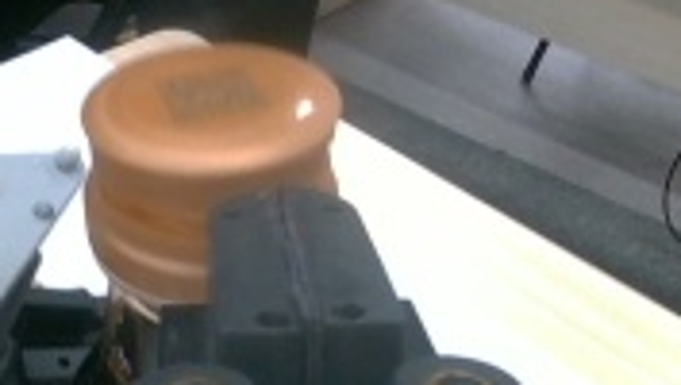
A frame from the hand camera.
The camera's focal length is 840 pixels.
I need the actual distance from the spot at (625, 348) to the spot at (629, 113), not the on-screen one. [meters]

1.54 metres

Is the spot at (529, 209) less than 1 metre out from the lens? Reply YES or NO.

NO

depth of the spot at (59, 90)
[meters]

0.54 metres

